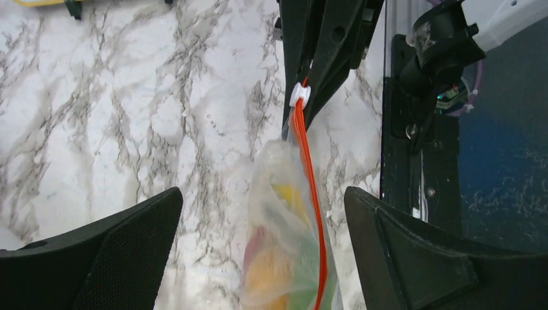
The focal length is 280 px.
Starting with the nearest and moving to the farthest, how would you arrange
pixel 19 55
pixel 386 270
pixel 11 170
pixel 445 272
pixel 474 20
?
pixel 445 272 → pixel 386 270 → pixel 474 20 → pixel 11 170 → pixel 19 55

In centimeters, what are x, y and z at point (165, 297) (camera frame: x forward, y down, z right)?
(35.3, 17.7, -14.2)

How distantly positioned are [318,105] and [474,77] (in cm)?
43.1

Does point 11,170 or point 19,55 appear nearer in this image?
point 11,170

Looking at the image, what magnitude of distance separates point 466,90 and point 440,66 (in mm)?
164

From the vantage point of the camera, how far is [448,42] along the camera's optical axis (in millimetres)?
339

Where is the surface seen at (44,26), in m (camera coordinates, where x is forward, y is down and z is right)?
(0.451, -0.216, -0.377)

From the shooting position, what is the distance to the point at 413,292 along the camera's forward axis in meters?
0.08

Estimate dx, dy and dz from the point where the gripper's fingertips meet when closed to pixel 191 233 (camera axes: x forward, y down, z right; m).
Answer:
(0.229, 0.083, -0.108)

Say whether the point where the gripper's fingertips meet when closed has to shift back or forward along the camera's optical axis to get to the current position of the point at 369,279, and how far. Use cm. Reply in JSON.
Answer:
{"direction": "back", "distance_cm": 3.6}

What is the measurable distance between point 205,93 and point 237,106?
0.180ft

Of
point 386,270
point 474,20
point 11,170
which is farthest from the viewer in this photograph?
point 11,170

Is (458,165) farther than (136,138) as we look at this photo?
Yes

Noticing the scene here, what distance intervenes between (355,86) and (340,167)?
0.478 ft

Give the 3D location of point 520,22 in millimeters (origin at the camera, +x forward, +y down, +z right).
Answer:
(305, -149, 268)

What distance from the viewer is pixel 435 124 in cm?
45.6

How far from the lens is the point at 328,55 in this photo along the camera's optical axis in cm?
17.7

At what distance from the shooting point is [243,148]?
0.42 m

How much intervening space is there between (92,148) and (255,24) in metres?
0.33

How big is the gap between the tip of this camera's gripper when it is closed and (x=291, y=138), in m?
0.06

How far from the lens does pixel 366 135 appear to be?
44.3 cm

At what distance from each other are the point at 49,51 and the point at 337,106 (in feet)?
1.53

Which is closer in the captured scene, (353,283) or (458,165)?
(353,283)

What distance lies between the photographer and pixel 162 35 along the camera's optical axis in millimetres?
464

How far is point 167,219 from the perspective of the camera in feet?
0.42

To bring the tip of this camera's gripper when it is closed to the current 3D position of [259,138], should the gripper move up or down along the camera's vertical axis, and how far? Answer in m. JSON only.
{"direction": "up", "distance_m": 0.049}

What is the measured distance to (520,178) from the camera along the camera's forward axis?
442 millimetres
